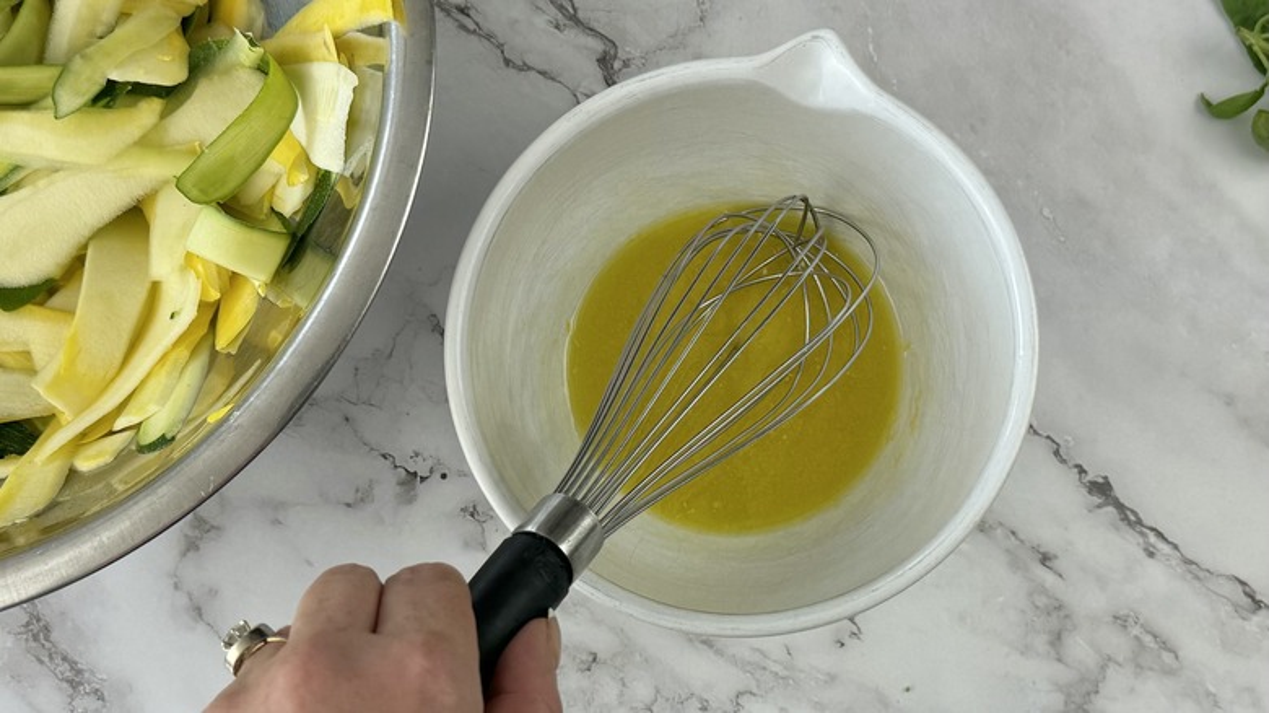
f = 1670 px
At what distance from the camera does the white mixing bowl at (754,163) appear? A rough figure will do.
about 52 centimeters
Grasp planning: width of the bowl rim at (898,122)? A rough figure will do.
about 16 centimeters
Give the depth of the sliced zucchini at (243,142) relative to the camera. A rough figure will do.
about 44 centimeters
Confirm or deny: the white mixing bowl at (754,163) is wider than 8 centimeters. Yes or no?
yes
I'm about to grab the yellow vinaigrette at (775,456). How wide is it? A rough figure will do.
about 10 centimeters
